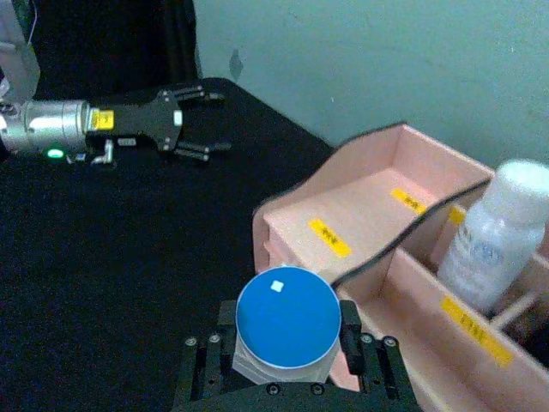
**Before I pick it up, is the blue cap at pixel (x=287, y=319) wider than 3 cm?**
yes

